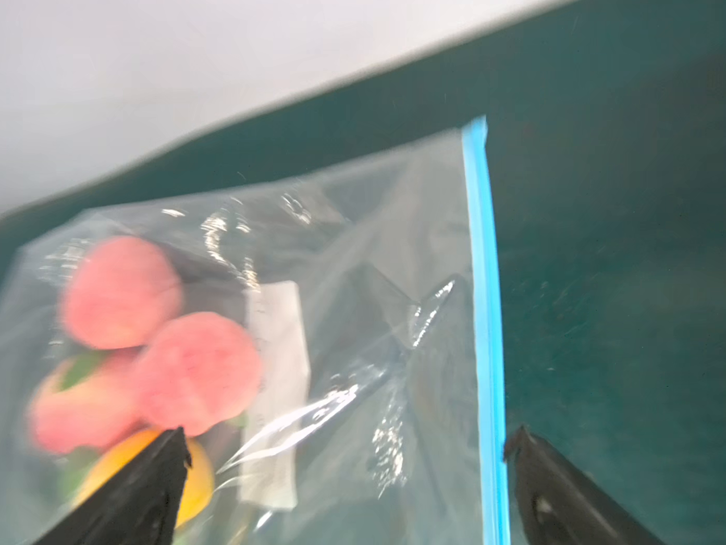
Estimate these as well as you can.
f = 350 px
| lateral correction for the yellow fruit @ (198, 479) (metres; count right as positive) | -0.105 |
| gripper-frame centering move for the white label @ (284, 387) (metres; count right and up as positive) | -0.049, -0.102 |
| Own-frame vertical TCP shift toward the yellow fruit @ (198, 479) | down |
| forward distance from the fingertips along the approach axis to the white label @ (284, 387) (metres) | 0.122 |
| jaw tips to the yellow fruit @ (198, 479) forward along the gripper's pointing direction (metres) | 0.088 |
